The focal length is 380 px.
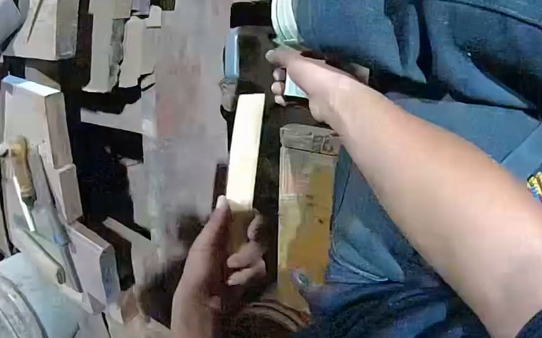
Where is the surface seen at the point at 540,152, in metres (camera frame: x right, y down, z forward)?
(0.216, -0.025, 0.256)

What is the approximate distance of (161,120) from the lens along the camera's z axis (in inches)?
27.79

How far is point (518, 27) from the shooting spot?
0.210m

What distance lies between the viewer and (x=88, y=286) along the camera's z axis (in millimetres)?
581

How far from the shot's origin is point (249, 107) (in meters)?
0.408

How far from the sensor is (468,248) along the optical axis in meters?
0.208

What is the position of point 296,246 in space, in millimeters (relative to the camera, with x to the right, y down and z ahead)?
(40, 123, 595)

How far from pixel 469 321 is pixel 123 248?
76.7 centimetres

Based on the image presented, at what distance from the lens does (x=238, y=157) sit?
0.409 m

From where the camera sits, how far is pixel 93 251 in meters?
0.539

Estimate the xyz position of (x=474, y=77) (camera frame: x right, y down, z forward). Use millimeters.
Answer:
(154, -80, 264)

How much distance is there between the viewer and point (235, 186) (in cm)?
41.1

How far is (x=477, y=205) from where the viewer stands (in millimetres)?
206
